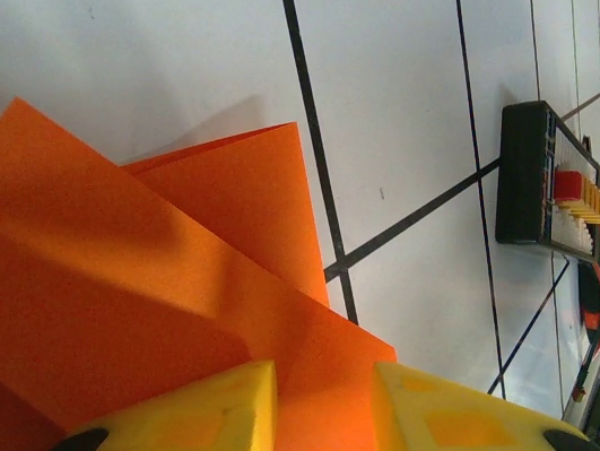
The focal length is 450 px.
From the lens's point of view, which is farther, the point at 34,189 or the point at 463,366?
the point at 463,366

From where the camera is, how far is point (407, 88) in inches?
5.79

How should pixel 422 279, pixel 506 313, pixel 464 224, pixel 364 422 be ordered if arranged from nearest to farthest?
1. pixel 364 422
2. pixel 422 279
3. pixel 464 224
4. pixel 506 313

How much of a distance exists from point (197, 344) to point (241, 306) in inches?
0.43

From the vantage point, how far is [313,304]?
0.313 feet

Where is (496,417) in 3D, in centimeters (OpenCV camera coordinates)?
(3.0, 3.0, 6.8)

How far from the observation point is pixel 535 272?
255 mm

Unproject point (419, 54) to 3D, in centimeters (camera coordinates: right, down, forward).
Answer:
(4.1, -5.9, 15.2)

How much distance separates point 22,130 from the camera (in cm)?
6.5

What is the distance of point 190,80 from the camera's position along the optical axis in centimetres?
8.8

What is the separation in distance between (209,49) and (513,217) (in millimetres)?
166

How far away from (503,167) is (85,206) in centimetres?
19.2

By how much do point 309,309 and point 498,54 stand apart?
0.175m

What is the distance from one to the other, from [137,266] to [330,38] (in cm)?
7.9

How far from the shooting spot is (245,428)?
0.065 metres

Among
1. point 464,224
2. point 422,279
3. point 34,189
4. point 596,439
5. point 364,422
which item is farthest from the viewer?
point 596,439

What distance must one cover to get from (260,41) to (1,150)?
0.191 feet

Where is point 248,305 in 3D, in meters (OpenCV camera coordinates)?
(-0.010, 0.016, 0.087)

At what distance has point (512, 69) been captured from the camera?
222 mm

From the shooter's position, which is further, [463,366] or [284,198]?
[463,366]

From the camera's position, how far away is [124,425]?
66 mm

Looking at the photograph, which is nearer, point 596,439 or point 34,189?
point 34,189

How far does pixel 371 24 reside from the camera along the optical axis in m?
0.131
